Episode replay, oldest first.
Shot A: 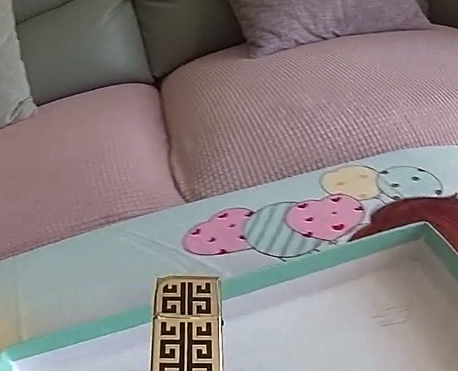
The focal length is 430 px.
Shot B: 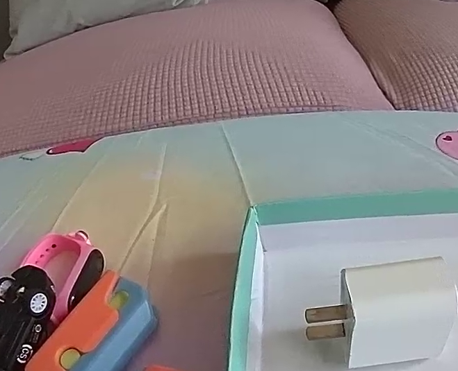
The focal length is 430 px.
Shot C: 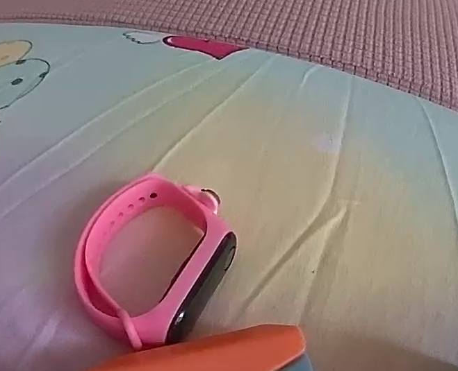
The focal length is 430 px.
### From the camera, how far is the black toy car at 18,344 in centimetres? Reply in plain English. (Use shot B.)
Estimated at 17.1 centimetres.

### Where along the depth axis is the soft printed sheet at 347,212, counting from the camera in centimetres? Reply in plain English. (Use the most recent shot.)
Estimated at 16.3 centimetres.

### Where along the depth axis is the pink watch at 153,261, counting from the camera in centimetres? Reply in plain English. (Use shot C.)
It's about 14.8 centimetres away.

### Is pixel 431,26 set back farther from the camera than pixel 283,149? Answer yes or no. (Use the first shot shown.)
Yes.

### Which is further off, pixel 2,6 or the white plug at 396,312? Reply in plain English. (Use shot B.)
Pixel 2,6 is farther.

